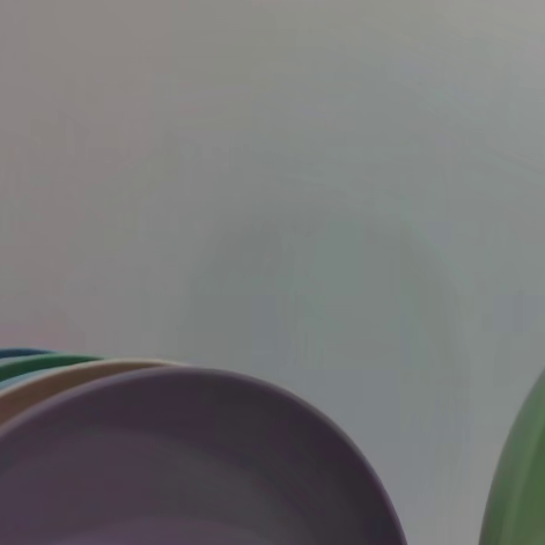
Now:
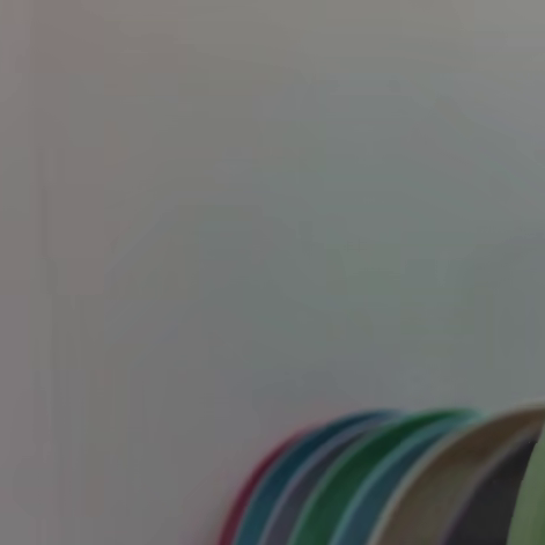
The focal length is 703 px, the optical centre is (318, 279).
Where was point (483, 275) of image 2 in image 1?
[227, 246]
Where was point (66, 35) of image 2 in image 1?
out of view
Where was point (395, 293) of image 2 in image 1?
[125, 236]
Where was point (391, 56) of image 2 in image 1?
out of view
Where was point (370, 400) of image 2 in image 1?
[58, 342]
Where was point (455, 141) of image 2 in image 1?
[241, 101]
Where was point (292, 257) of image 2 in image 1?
[15, 161]
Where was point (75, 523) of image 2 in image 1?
out of view
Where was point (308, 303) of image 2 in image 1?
[18, 217]
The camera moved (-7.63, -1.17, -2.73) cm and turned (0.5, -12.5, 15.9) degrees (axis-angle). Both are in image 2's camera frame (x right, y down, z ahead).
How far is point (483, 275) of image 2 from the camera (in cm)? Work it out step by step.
Same point in image 1: (227, 246)
Lens distortion: small
Without the rotation = (227, 246) rotated by (-0.5, 12.5, -15.9) degrees = (374, 257)
Parallax in x = 374 − 483 = -109 px
Pixels from centre = 374 − 318 = 56 px
Depth = (focal length × move right − pixels from centre × move ahead) ÷ parallax = (703 × (-7.63) − 56 × (-2.73)) ÷ (-109) = (-5363.89 − (-152.88)) ÷ (-109) = -5211.01 ÷ (-109) = 47.8 cm
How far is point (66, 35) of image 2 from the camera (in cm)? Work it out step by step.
Same point in image 1: out of view, so can't triangulate
Depth ≈ 44.9 cm
